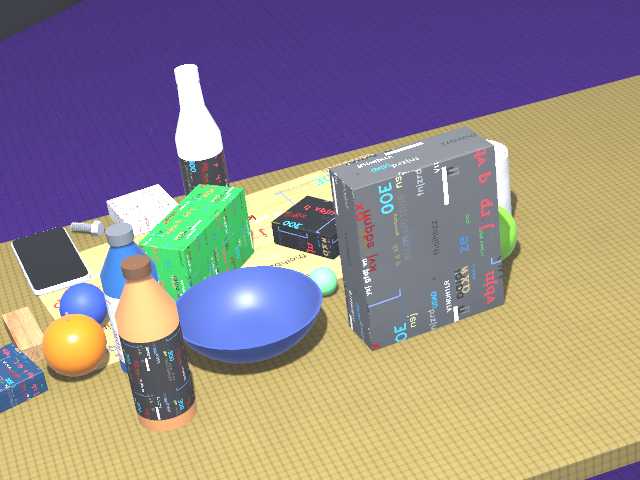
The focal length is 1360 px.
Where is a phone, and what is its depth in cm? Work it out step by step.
Pixel: (50, 261)
Opposite edges: (24, 272), (75, 248)
Size in the image = √((75 - 24)² + (272 - 248)²) = 56 px
Real size ≈ 7.6 cm
Distance from the camera = focal length · real size / size in the image = 1360 · 7.6 / 56 = 184.6 cm
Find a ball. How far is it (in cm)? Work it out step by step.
Pixel: (84, 302)
Opposite edges: (82, 313), (87, 283)
Size in the image = √((87 - 82)² + (313 - 283)²) = 30 px
Real size ≈ 3.8 cm
Distance from the camera = focal length · real size / size in the image = 1360 · 3.8 / 30 = 172.3 cm
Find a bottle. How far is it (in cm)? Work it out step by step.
Pixel: (197, 135)
Opposite edges: (185, 65), (206, 183)
Size in the image = √((206 - 185)² + (183 - 65)²) = 120 px
Real size ≈ 15.7 cm
Distance from the camera = focal length · real size / size in the image = 1360 · 15.7 / 120 = 177.9 cm
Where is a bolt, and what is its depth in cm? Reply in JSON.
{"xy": [87, 227], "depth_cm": 186.4}
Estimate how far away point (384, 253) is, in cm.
149.4
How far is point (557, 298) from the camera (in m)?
1.594
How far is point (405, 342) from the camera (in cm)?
155.3
